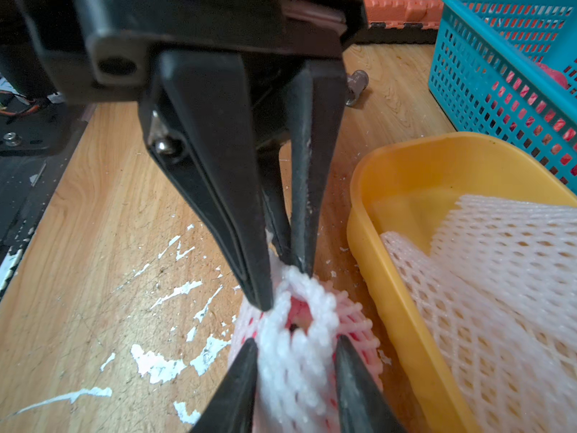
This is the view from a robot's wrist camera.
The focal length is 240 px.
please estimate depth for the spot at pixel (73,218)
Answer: Somewhere near 22.0 cm.
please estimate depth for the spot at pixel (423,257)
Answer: Somewhere near 16.4 cm.
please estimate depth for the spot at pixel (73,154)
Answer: Somewhere near 25.9 cm.
